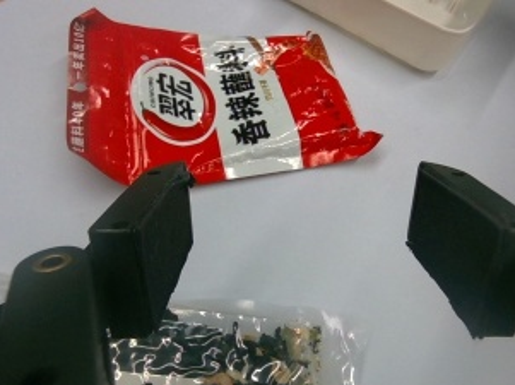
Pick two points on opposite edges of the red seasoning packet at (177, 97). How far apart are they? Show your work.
Actual span ≈ 20.1 cm
Opposite edges: (69, 94), (348, 103)
Span in pixels = √((348 - 69)² + (103 - 94)²) = 279 px
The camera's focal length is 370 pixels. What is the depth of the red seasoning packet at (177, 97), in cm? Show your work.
Depth = focal length × actual span / span in pixels = 370 × 20.1 / 279 = 26.7 cm
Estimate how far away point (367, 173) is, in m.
0.286
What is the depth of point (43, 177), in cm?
24.7
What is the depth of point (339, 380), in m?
0.206
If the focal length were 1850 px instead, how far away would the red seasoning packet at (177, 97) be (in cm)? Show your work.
Depth = focal length × actual span / span in pixels = 1850 × 20.1 / 279 = 133.3 cm
